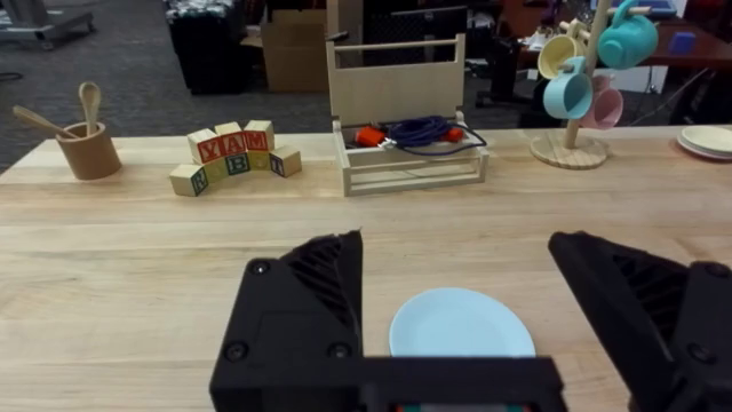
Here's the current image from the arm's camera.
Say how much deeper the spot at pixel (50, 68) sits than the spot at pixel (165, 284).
It's 3122 mm deeper.
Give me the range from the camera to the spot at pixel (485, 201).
Roughly 506 mm.
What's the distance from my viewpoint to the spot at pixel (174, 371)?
It's 328 mm away.
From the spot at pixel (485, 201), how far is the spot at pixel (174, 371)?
The distance is about 373 mm.
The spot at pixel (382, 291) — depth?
The camera is 393 mm from the spot at pixel (382, 291).
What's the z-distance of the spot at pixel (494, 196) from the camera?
About 515 mm from the camera.
